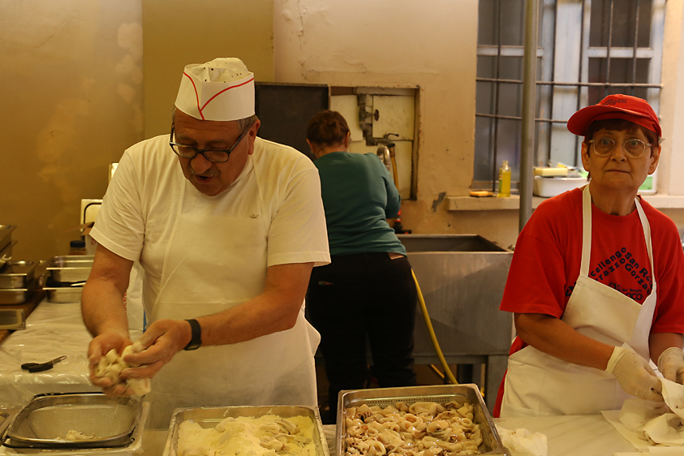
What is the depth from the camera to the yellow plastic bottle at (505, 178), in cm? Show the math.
Edge pixels: (505, 160), (503, 197)
Physical span across the line of sight: about 28.3 cm
Apparent span = sqrt((505 - 503)^2 + (197 - 160)^2) = 37 px
Focal length: about 710 px
Distance from the camera = focal length * physical span / apparent span = 710 * 28.3 / 37 = 543.1 cm
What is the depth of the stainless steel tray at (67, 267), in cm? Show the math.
Edge pixels: (47, 267), (91, 267)
Physical span across the line of sight: about 24.1 cm
Apparent span = 91 - 47 = 44 px
Distance from the camera = focal length * physical span / apparent span = 710 * 24.1 / 44 = 388.9 cm
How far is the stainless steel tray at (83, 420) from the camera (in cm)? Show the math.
Edge pixels: (13, 420), (139, 420)
Physical span across the line of sight: about 31.1 cm
Apparent span = 139 - 13 = 126 px
Distance from the camera = focal length * physical span / apparent span = 710 * 31.1 / 126 = 175.2 cm
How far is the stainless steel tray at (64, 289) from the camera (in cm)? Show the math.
Edge pixels: (43, 288), (81, 293)
Physical span across the line of sight: about 20.4 cm
Apparent span = sqrt((81 - 43)^2 + (293 - 288)^2) = 38 px
Distance from the camera = focal length * physical span / apparent span = 710 * 20.4 / 38 = 381.2 cm
